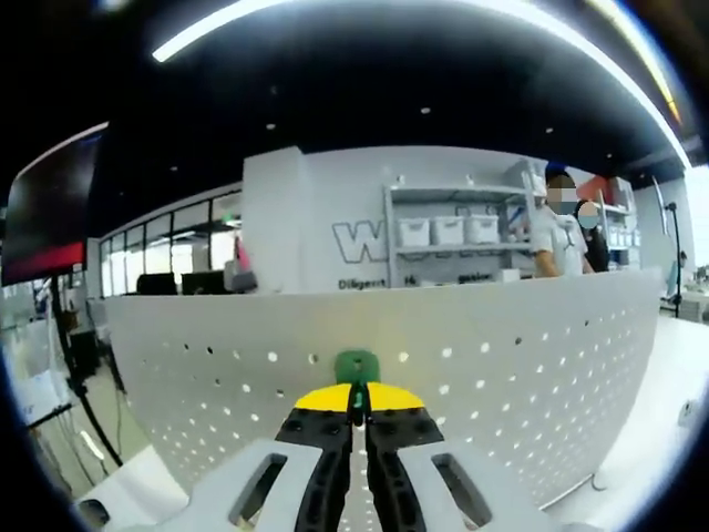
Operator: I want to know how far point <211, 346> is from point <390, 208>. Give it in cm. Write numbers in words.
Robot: one hundred ninety-nine centimetres
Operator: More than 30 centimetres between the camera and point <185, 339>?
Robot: no
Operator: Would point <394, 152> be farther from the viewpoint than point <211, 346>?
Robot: yes
